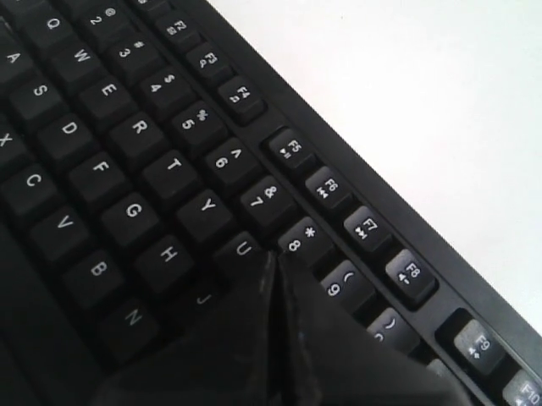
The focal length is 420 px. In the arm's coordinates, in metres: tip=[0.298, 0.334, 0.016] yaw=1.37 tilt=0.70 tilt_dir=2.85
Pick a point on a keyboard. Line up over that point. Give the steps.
Keyboard: at (163, 158)
Where the gripper would land: (273, 304)
Error right in the picture: about -0.038 m
Error up in the picture: about 0.047 m
Picture right, in the arm's axes = (cos(yaw), sin(yaw)) = (cos(1.37), sin(1.37)) = (0.199, 0.980)
Picture up, in the arm's axes = (-sin(yaw), cos(yaw)) = (-0.980, 0.199)
Move = error right * picture right + error up * picture up = -0.038 * (0.199, 0.980) + 0.047 * (-0.980, 0.199) = (-0.054, -0.028) m
Goal = tip + move = (0.298, 0.334) + (-0.054, -0.028) = (0.244, 0.306) m
Length of the move = sqrt((-0.054)^2 + (-0.028)^2) = 0.061 m
Lined up before moving (within 0.02 m)? 0.061 >= 0.02, so no
